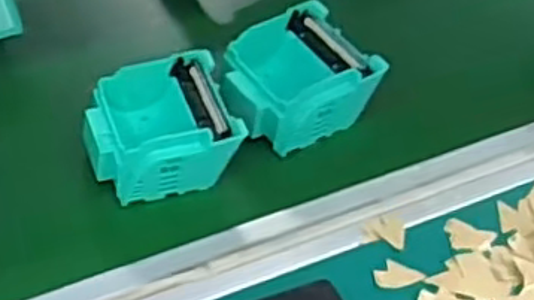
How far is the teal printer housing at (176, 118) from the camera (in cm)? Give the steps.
Edges: (89, 161), (244, 122)
Real size ≈ 9.3 cm
Size in pixels = √((244 − 89)² + (161 − 122)²) = 160 px
Focal length ≈ 850 px
Distance = focal length × real size ÷ size in pixels = 850 × 9.3 ÷ 160 = 49.4 cm
